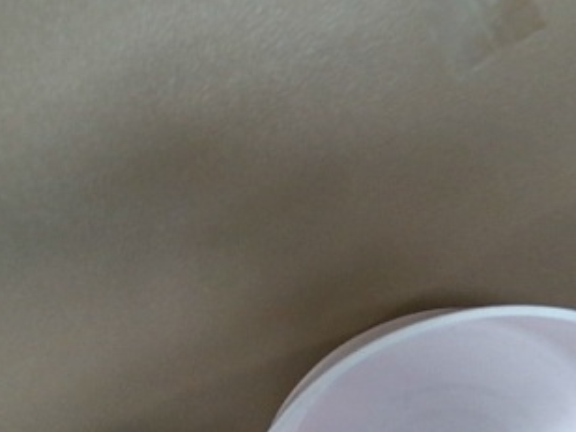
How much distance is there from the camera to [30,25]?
15.7 centimetres

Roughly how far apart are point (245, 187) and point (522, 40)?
6.8 cm

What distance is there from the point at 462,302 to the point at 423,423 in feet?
0.107

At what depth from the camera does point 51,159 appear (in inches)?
6.36

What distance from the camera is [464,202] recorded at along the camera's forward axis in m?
0.167

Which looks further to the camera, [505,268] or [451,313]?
[505,268]

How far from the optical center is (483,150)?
165 mm

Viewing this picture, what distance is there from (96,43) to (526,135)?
9.6 centimetres

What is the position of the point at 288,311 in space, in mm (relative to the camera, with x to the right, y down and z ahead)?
(0, 23, 170)

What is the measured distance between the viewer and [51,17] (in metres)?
0.157

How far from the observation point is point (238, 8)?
0.159 metres

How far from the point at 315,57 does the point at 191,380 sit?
0.080 meters

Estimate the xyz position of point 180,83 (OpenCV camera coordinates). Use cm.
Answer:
(-2.3, -2.8, 16.0)

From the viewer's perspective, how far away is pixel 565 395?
0.573ft

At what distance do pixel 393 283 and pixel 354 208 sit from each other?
0.020 metres

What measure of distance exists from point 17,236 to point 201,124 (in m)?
0.049

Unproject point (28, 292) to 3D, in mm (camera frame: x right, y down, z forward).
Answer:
(-60, 18, 166)

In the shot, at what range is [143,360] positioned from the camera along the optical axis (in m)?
0.170

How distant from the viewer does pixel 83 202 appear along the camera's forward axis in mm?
163
